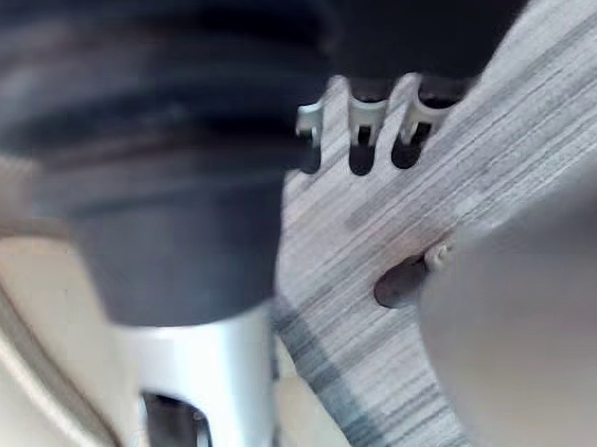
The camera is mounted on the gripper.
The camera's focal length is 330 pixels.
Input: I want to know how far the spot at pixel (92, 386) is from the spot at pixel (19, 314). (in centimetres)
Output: They're about 7.7 centimetres apart.
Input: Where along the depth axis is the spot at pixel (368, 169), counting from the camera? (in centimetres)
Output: It's 21.2 centimetres away.
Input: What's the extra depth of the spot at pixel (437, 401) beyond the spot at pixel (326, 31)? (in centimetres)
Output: My estimate is 42.4 centimetres.
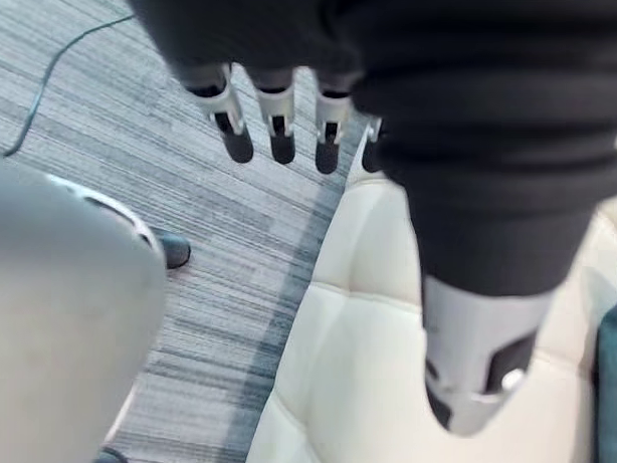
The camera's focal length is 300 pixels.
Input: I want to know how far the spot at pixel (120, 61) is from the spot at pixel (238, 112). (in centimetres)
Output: They're about 52.9 centimetres apart.
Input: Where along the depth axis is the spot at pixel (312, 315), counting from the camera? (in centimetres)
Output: It's 45.5 centimetres away.
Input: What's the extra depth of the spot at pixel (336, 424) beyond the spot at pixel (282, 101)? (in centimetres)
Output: My estimate is 15.5 centimetres.
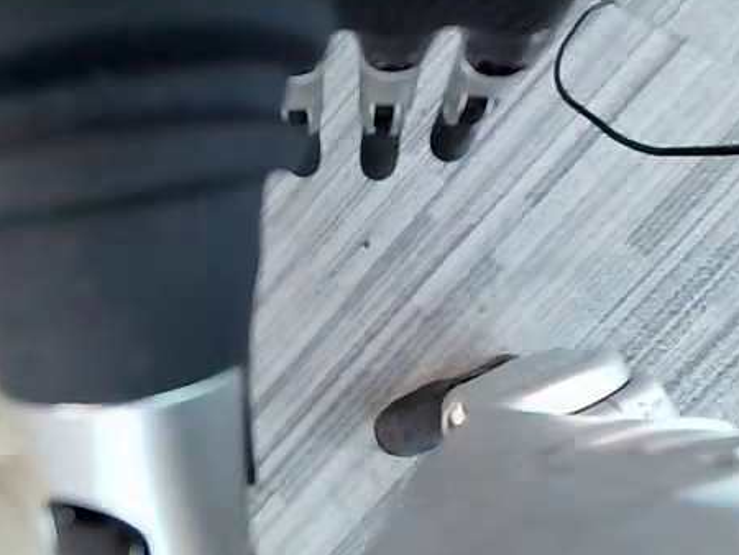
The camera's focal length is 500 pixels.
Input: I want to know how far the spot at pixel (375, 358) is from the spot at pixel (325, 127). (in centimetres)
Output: They're about 31.6 centimetres apart.
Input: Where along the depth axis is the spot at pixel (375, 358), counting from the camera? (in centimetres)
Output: It's 58.7 centimetres away.
